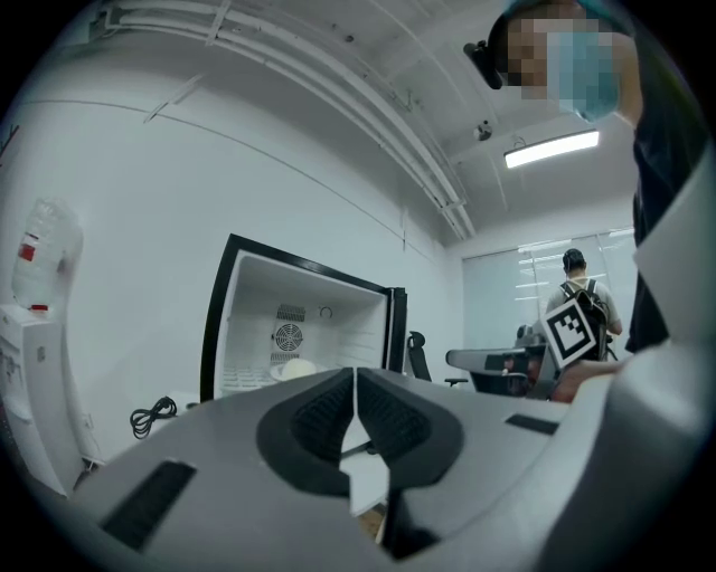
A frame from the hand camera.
### Could you figure out which of pixel (363, 322) and pixel (261, 170) is farther away?
I think pixel (261, 170).

### Estimate the true distance between pixel (363, 322) and pixel (319, 148). (in metres) Round it.
approx 1.6 meters

### Identify whichever of pixel (358, 201) and pixel (446, 327) lies farther from the camera.
pixel (446, 327)

### What depth would a depth sensor at the camera report for pixel (319, 148) in metres? Round it.
I'd say 1.2 meters.

### closest to cam between pixel (407, 235) and pixel (464, 324)?
Pixel (407, 235) is nearer the lens.

